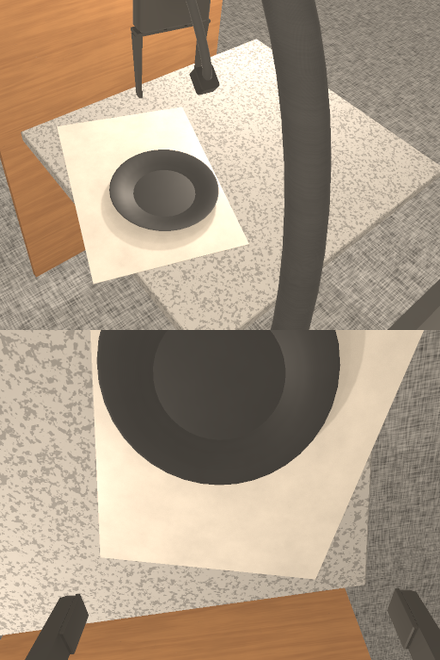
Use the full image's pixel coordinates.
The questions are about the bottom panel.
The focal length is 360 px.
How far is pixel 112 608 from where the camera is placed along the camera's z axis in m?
0.550

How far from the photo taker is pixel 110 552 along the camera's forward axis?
1.587ft

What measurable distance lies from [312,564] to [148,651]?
401 mm

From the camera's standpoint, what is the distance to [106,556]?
488 mm

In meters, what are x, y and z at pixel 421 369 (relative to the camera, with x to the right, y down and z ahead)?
(0.651, -0.407, 1.151)

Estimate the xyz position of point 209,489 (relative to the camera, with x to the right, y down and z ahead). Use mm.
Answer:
(-13, -7, 427)

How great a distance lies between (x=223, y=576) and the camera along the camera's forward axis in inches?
20.15

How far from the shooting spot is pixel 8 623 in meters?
0.568

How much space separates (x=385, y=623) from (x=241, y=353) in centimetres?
195.0

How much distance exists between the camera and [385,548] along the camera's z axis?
159.0 centimetres

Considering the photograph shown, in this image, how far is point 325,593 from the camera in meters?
0.736

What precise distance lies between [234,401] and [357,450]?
0.149 m

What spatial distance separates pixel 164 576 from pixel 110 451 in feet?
0.664

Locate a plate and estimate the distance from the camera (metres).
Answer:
(218, 370), 0.346 metres

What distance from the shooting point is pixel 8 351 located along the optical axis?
1.122 feet
